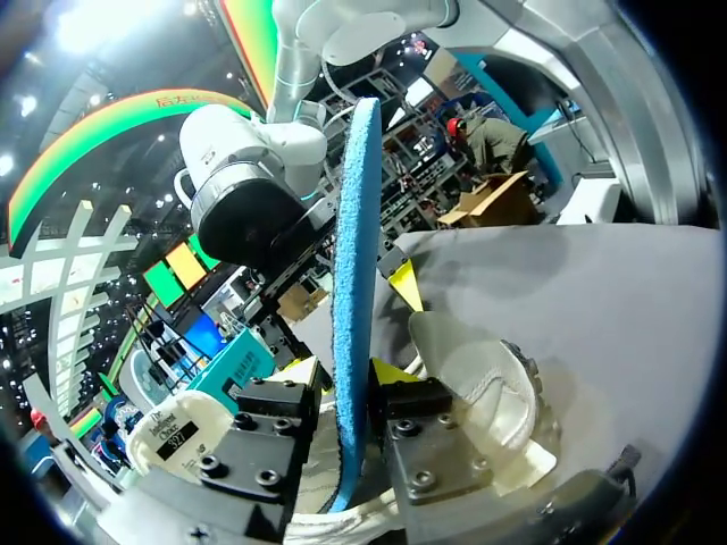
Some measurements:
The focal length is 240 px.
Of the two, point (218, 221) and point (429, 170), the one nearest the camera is point (218, 221).
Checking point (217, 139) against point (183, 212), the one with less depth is point (217, 139).
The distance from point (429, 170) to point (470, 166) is 54.7 centimetres.
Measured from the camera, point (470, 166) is 238.6 centimetres away.
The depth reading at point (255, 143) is 19.7 centimetres.
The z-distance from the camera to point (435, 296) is 35.7 centimetres.
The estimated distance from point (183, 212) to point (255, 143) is 733.4 centimetres.
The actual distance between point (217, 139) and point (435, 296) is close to 36.1 centimetres.
